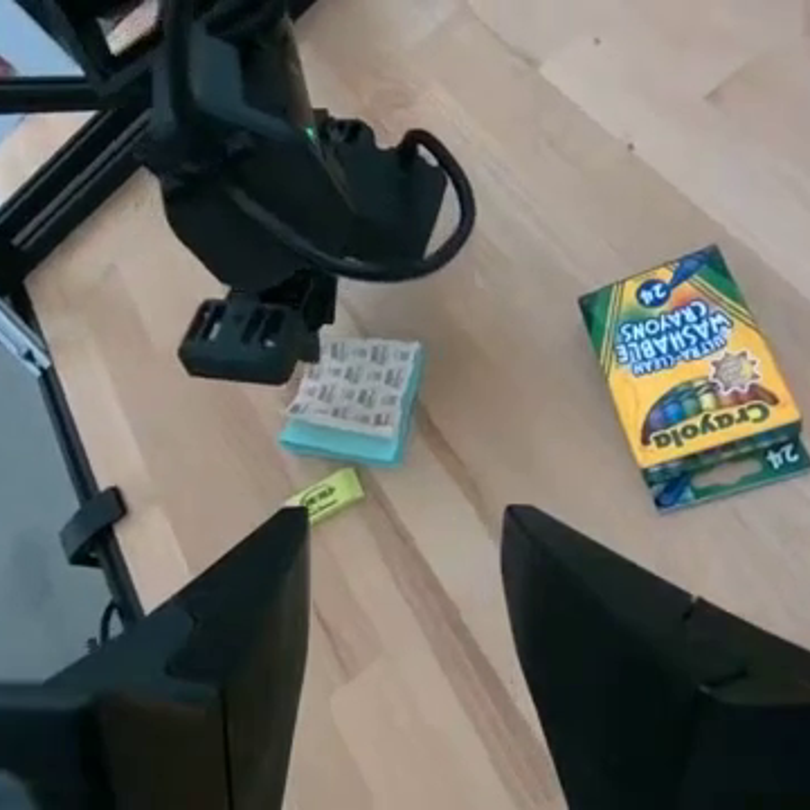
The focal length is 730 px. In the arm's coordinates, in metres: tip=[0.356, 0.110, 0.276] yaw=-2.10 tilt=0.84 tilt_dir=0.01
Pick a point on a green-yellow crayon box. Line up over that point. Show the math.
Green-yellow crayon box: at (707, 412)
Spot straight below the gripper: (654, 623)
Offset right in the image ≈ 0.038 m
Offset up in the image ≈ 0.092 m
Image right, in the arm's axes = (cos(yaw), sin(yaw)) = (cos(-2.10), sin(-2.10)) = (-0.505, -0.863)
Image up, in the arm's axes = (-sin(yaw), cos(yaw)) = (0.863, -0.505)
Move = offset right × image right + offset up × image up = 0.038 × (-0.505, -0.863) + 0.092 × (0.863, -0.505) = (0.060, -0.079) m
Goal = tip + move = (0.356, 0.110) + (0.060, -0.079) = (0.416, 0.031) m
Distance to move = √(0.060² + (-0.079)²) = 0.099 m
Already lined up (within 0.02 m)? 0.099 ≥ 0.02, so no
